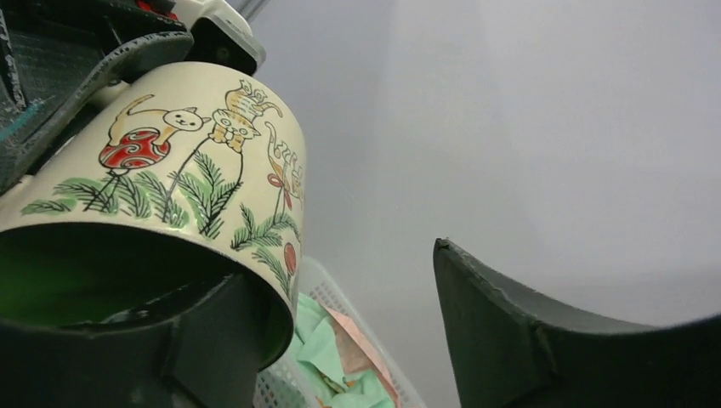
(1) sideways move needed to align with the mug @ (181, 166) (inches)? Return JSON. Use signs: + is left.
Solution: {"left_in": 2.1}
